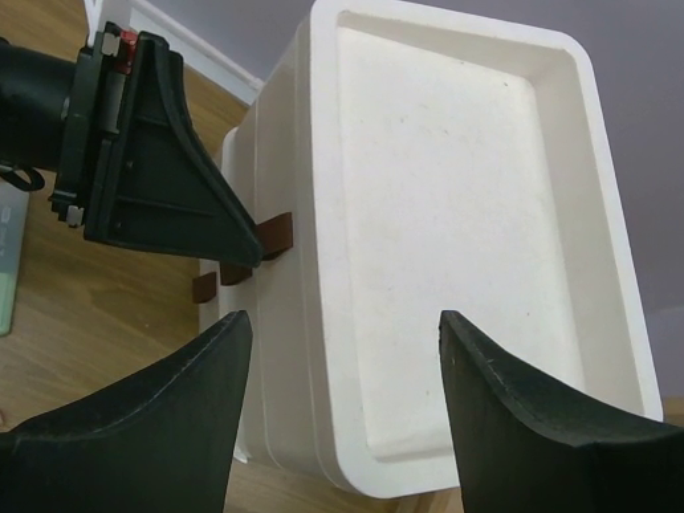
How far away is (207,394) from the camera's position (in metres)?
0.11

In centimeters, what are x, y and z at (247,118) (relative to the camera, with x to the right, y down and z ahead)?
(-7.0, -10.2, 38.9)

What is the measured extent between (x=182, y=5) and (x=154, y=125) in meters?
0.34

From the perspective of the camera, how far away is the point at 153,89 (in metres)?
0.24

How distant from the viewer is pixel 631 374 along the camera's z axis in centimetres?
29.1

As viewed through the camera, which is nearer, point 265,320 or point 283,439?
point 283,439

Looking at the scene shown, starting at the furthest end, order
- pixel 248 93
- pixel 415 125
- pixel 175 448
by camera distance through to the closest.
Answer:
pixel 248 93, pixel 415 125, pixel 175 448

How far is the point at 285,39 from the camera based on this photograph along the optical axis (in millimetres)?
510

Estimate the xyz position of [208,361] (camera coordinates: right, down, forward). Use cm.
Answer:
(-2.8, 2.2, 11.1)

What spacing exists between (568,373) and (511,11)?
27.8 cm

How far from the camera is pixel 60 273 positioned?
1.400 feet

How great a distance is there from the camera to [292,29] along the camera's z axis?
0.49 m

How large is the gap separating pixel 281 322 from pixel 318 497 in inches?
9.95

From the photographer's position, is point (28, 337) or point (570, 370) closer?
point (570, 370)

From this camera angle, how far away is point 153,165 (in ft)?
0.82

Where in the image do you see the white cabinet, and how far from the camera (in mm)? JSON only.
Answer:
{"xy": [454, 172], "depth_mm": 317}

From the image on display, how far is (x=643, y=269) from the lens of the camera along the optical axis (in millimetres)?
620

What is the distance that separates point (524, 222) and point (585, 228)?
3.8cm
